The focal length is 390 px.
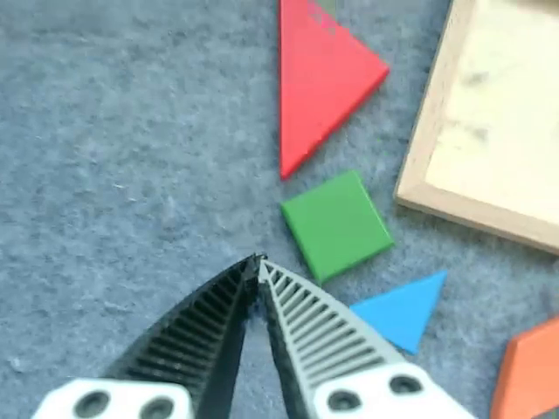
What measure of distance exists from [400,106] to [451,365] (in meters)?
0.111

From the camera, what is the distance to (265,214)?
17.4 cm

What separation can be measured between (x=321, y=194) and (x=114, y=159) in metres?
0.097

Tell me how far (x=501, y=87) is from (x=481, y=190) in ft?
0.162

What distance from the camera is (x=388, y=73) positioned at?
18.2cm

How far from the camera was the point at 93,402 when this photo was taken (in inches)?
2.84

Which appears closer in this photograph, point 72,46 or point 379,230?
point 379,230

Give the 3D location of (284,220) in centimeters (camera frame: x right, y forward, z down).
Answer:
(0.2, 17.3, 0.5)

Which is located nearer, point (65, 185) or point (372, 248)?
point (372, 248)

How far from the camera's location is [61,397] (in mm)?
71

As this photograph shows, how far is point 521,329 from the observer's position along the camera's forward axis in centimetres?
15.9

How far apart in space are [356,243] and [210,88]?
0.098m

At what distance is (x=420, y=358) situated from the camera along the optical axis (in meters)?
0.159

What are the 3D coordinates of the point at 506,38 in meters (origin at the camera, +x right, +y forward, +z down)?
(0.103, 0.179, -0.077)

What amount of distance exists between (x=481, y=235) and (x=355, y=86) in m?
0.083

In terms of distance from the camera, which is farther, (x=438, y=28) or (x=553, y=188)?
(x=438, y=28)

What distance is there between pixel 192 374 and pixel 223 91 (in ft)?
0.449

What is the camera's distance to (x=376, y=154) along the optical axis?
17.5 cm

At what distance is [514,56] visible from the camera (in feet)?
0.581

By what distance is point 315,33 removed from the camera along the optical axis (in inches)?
6.96

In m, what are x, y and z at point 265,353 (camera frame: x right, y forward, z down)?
(-0.006, 0.163, 0.059)
